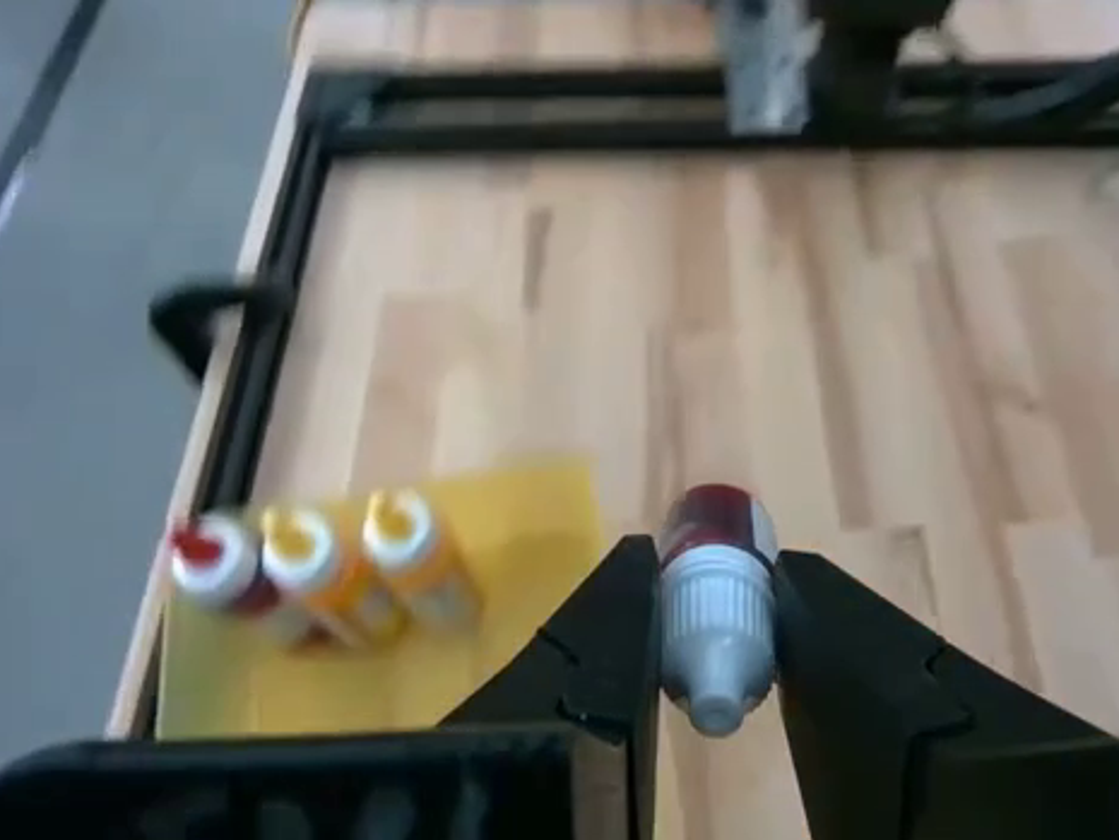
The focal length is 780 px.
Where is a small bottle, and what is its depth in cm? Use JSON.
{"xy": [410, 545], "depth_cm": 30.6}
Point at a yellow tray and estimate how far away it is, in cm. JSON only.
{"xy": [244, 687], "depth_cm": 37.2}
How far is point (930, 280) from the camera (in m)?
0.491
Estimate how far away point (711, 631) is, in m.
0.092
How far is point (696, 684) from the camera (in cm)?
8.9
